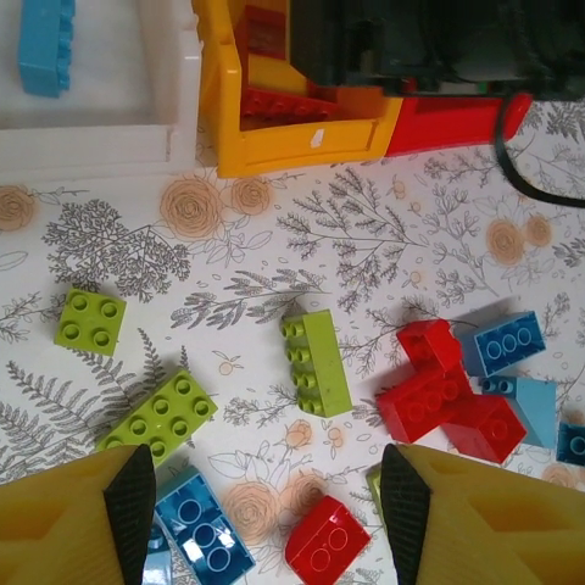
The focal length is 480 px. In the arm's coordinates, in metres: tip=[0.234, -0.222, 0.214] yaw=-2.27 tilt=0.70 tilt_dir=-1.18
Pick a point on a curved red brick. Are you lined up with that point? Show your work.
Curved red brick: pixel (327, 536)
Where the gripper would land if lowered straight down: (148, 405)
Offset right in the picture ~ 0.107 m
Offset up in the picture ~ -0.082 m
Picture right, in the arm's axes = (cos(yaw), sin(yaw)) = (cos(-2.27), sin(-2.27)) = (-0.644, -0.765)
Picture up, in the arm's axes = (-sin(yaw), cos(yaw)) = (0.765, -0.644)
Move = offset right * picture right + offset up * picture up = 0.107 * (-0.644, -0.765) + (-0.082) * (0.765, -0.644) = (-0.132, -0.029) m
New position = tip + move = (0.234, -0.222) + (-0.132, -0.029) = (0.102, -0.251) m
Distance to move = sqrt((-0.132)**2 + (-0.029)**2) = 0.135 m
Lined up (within 0.02 m)? 0.135 >= 0.02, so no
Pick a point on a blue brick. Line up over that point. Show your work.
Blue brick: pixel (206, 530)
Where the gripper would land if lowered straight down: (148, 405)
Offset right in the picture ~ 0.033 m
Offset up in the picture ~ -0.069 m
Picture right, in the arm's axes = (cos(yaw), sin(yaw)) = (cos(-2.27), sin(-2.27)) = (-0.644, -0.765)
Picture up, in the arm's axes = (-sin(yaw), cos(yaw)) = (0.765, -0.644)
Move = offset right * picture right + offset up * picture up = 0.033 * (-0.644, -0.765) + (-0.069) * (0.765, -0.644) = (-0.074, 0.019) m
New position = tip + move = (0.234, -0.222) + (-0.074, 0.019) = (0.160, -0.203) m
Distance to move = sqrt((-0.074)**2 + 0.019**2) = 0.076 m
Lined up before moving (within 0.02 m)? 0.076 >= 0.02, so no
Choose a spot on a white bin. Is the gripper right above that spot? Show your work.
White bin: pixel (72, 146)
Where the gripper would land if lowered straight down: (148, 405)
Offset right in the picture ~ -0.045 m
Offset up in the picture ~ 0.134 m
Picture right, in the arm's axes = (cos(yaw), sin(yaw)) = (cos(-2.27), sin(-2.27)) = (-0.644, -0.765)
Picture up, in the arm's axes = (-sin(yaw), cos(yaw)) = (0.765, -0.644)
Move = offset right * picture right + offset up * picture up = -0.045 * (-0.644, -0.765) + 0.134 * (0.765, -0.644) = (0.131, -0.052) m
New position = tip + move = (0.234, -0.222) + (0.131, -0.052) = (0.365, -0.274) m
Distance to move = sqrt(0.131**2 + (-0.052)**2) = 0.141 m
Lined up (within 0.02 m)? 0.141 >= 0.02, so no
